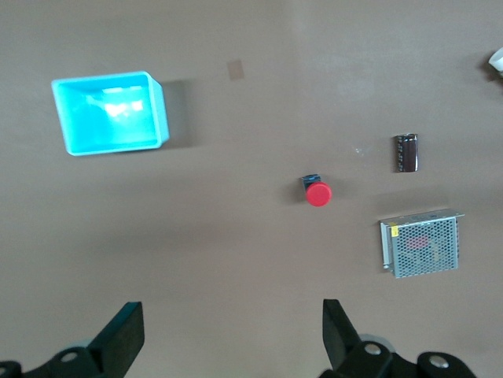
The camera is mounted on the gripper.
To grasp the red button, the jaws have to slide right.
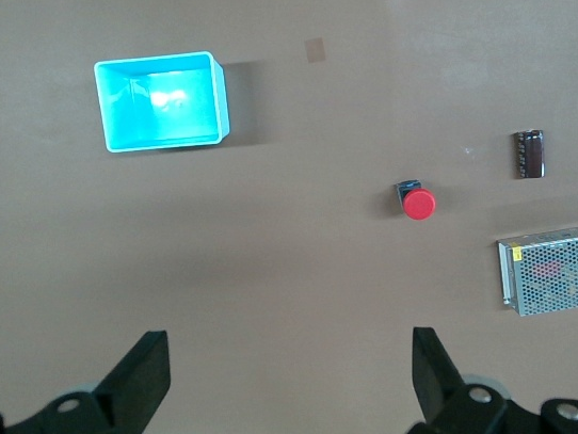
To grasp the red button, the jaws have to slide right.
